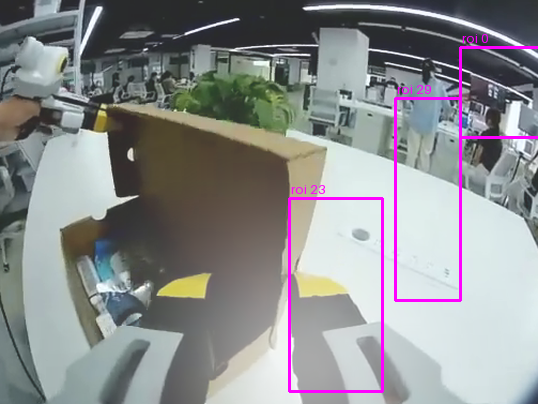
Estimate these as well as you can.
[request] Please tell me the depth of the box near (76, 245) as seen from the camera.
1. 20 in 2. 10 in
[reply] 2.
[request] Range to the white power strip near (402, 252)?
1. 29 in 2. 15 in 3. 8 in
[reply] 2.
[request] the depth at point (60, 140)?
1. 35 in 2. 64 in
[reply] 1.
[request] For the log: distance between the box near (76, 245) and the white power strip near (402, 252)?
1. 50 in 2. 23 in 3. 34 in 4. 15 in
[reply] 2.
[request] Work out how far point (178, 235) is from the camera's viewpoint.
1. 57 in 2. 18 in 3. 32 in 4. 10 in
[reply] 4.
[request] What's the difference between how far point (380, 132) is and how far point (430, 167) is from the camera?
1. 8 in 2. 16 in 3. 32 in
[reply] 2.
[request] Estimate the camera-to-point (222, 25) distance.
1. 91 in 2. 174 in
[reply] 2.
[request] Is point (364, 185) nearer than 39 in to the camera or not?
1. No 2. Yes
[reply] 2.
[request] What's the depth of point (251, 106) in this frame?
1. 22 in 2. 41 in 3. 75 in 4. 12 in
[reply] 1.
